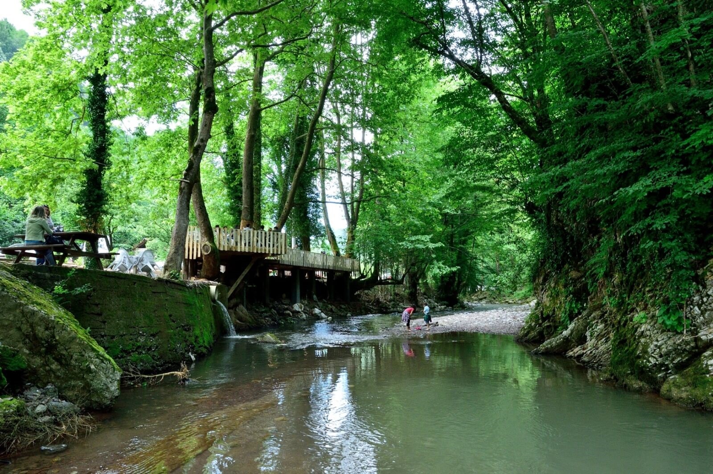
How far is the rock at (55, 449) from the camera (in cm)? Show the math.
Opposite edges: (40, 449), (67, 447)
Actual size ≈ 24.6 cm
Size in pixels = √((67 - 40)² + (449 - 447)²) = 27 px
Focal length ≈ 430 px
Distance from the camera = focal length × actual size / size in pixels = 430 × 24.6 / 27 = 391.8 cm
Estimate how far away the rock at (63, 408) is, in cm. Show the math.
Opposite edges: (47, 408), (79, 407)
Actual size ≈ 32.1 cm
Size in pixels = √((79 - 47)² + (408 - 407)²) = 32 px
Distance from the camera = focal length × actual size / size in pixels = 430 × 32.1 / 32 = 431.3 cm
